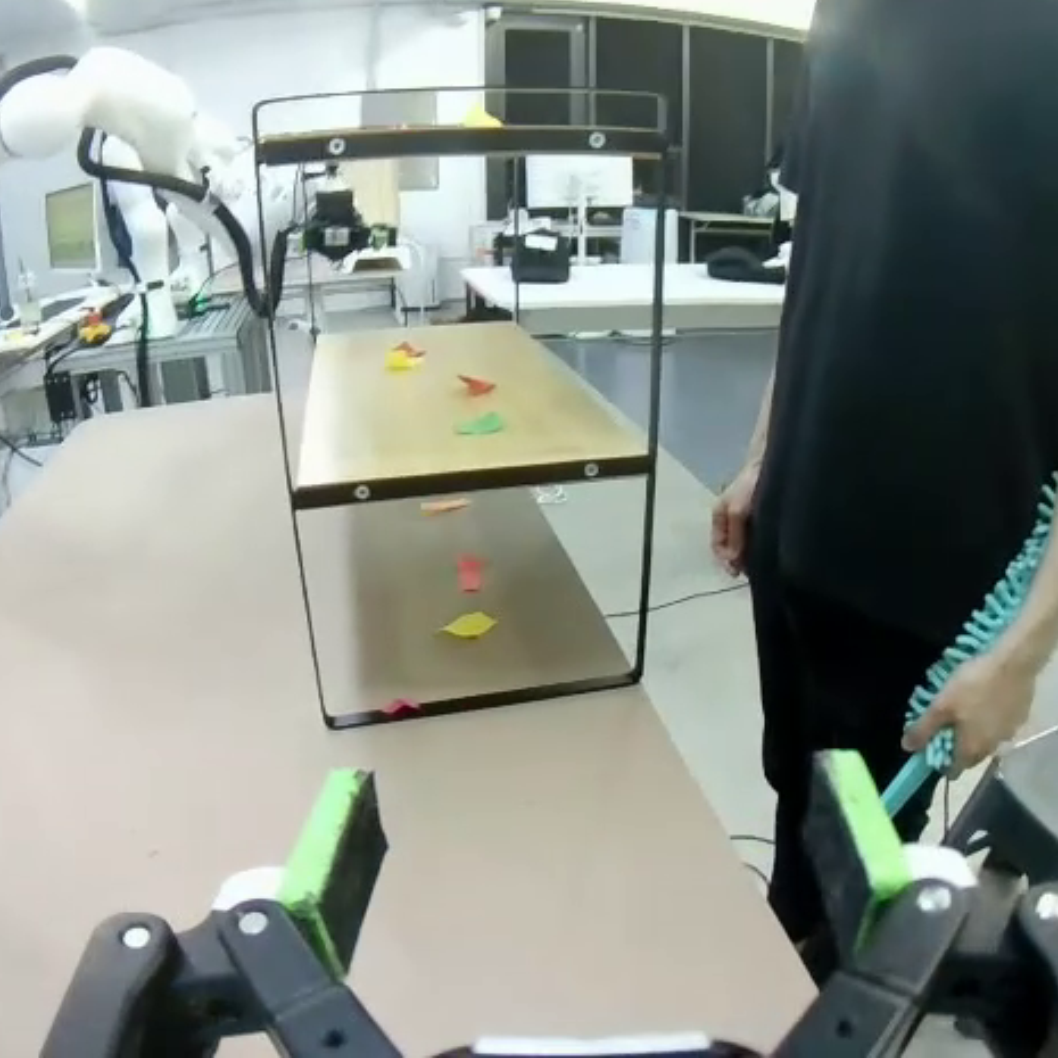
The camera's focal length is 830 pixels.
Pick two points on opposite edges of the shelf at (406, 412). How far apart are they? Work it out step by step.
Actual span ≈ 19.4 cm
Opposite edges: (303, 423), (597, 393)
Span in pixels = sqrt((597 - 303)^2 + (423 - 393)^2) = 296 px
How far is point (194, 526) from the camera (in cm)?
79.5
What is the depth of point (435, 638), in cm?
58.0
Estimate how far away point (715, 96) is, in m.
3.86
